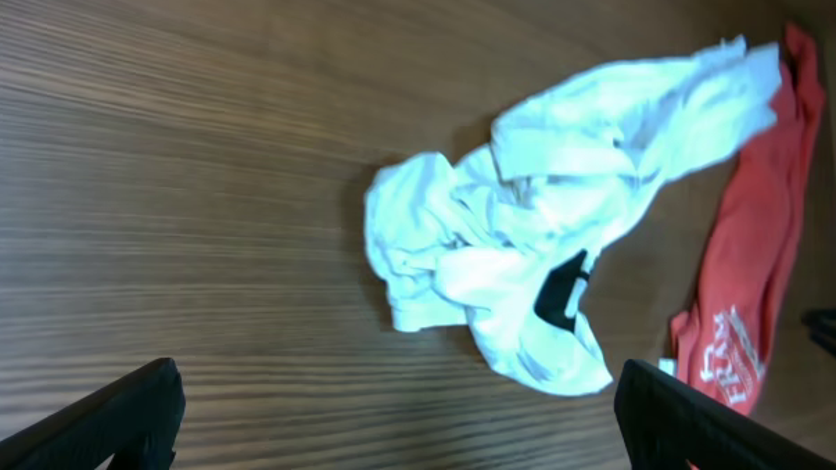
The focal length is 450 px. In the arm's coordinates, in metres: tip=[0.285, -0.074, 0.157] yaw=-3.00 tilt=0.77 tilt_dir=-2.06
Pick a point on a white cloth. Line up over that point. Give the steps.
White cloth: at (474, 225)
Spot straight below the gripper: (240, 320)
Gap right in the image ≈ 0.132 m
Gap up in the image ≈ 0.059 m
Image right, in the arm's axes = (cos(yaw), sin(yaw)) = (cos(-3.00), sin(-3.00)) = (-0.990, -0.141)
Image up, in the arm's axes = (-sin(yaw), cos(yaw)) = (0.141, -0.990)
Move = gap right × image right + gap up × image up = 0.132 × (-0.990, -0.141) + 0.059 × (0.141, -0.990) = (-0.122, -0.077) m
Goal = tip + move = (0.285, -0.074) + (-0.122, -0.077) = (0.163, -0.151) m
Distance to move = √((-0.122)² + (-0.077)²) = 0.144 m
Lined up before moving (within 0.02 m)? 0.144 ≥ 0.02, so no
